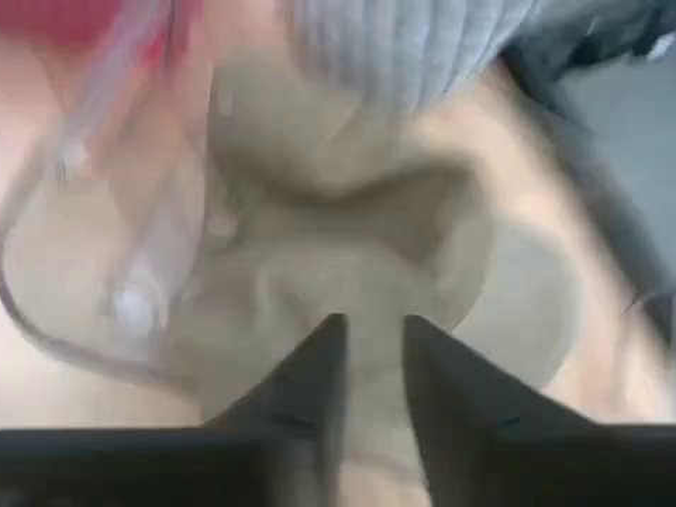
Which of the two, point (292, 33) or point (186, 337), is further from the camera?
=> point (292, 33)
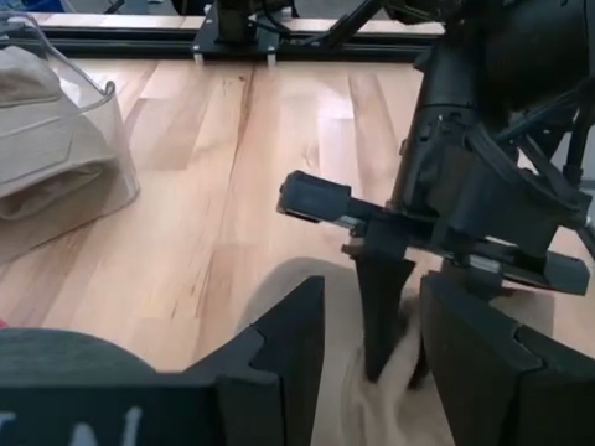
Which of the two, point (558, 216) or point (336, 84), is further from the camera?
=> point (336, 84)
